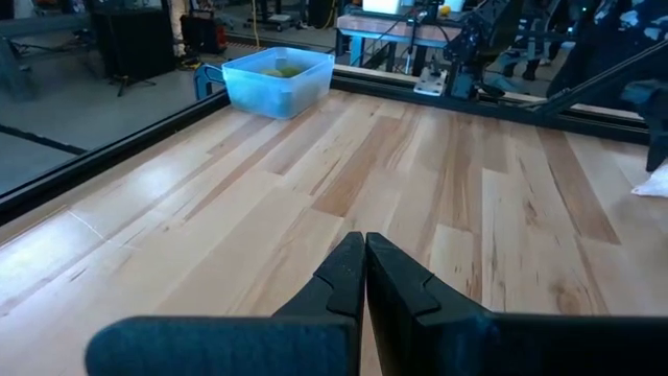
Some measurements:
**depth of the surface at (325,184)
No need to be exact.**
About 0.39 meters

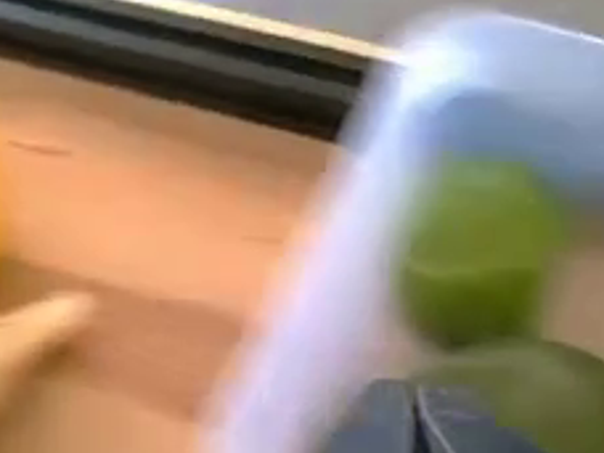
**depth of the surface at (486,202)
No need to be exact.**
About 0.20 meters

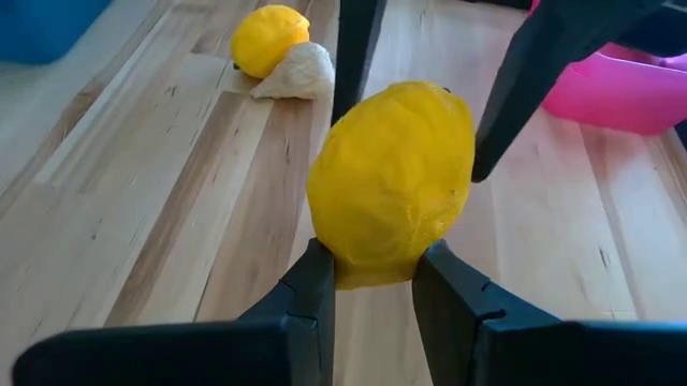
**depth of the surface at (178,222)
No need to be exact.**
About 0.22 meters

